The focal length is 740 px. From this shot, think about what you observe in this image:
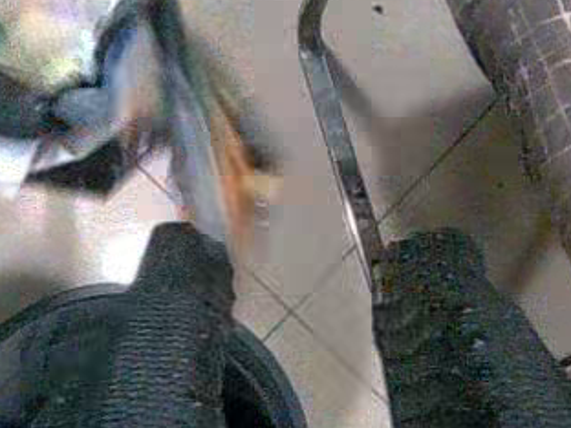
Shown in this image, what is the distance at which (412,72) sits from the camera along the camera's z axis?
0.824 metres

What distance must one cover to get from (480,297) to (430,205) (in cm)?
70.5

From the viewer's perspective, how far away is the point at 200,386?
0.068 m

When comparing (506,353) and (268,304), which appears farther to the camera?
(268,304)

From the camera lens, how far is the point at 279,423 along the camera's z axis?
0.498 meters

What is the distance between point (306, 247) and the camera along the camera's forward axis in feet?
2.477

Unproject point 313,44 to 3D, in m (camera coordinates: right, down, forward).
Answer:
(0.031, -0.185, 0.814)

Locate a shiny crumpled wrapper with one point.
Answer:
(37, 96)

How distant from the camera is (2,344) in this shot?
1.575 feet

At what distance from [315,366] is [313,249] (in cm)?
11.5

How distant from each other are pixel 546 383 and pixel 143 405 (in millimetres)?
36

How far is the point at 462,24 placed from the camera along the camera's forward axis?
426mm

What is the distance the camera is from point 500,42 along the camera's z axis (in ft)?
1.290

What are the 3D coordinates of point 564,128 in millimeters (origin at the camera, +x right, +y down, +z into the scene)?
(133, -41, 363)

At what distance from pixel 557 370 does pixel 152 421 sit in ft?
0.123

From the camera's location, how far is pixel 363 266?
755mm

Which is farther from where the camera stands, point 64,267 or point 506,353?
point 64,267

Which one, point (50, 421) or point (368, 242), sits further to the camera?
point (368, 242)
